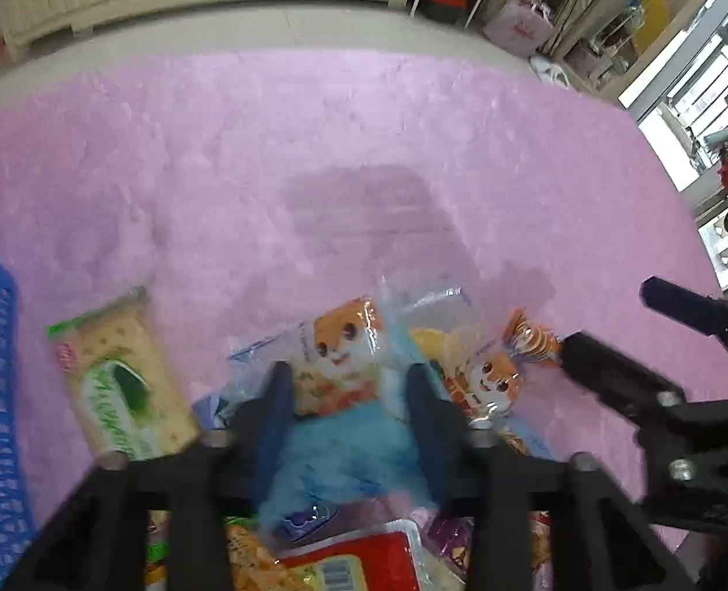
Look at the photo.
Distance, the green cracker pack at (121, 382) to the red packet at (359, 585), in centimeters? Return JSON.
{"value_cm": 15.3}

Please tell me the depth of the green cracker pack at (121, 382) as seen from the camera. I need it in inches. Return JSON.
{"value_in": 5.7}

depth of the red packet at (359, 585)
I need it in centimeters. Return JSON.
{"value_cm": 12.6}

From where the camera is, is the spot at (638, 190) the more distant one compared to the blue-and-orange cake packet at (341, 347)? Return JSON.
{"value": true}

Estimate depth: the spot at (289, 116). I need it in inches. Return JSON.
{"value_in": 9.4}

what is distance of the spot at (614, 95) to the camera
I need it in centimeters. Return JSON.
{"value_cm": 121.1}

